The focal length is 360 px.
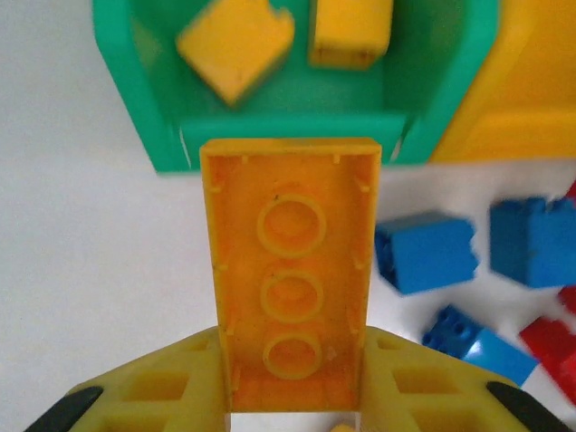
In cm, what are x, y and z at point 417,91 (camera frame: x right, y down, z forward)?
(5.2, -5.0, 14.3)

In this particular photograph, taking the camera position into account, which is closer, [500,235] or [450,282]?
[450,282]

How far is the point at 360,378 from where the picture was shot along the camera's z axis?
0.07 m

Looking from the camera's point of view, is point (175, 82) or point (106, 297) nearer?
point (175, 82)

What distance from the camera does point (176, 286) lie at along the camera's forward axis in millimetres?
191

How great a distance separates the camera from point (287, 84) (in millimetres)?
178

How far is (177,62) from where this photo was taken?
148 millimetres

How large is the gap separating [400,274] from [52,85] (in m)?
0.19

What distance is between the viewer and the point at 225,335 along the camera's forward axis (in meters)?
0.08

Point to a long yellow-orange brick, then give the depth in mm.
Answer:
(289, 271), 68 mm

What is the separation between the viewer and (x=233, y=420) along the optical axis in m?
0.20

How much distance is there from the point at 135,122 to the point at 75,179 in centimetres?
7.5

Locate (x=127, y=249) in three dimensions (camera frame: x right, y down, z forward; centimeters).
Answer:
(-8.4, 1.8, 18.6)

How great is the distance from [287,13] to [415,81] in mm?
75

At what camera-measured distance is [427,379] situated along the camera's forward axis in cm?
7.1

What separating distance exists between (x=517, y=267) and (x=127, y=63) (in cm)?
19.7

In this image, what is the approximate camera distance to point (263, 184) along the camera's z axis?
6.6 cm

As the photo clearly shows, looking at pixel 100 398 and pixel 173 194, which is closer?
pixel 100 398
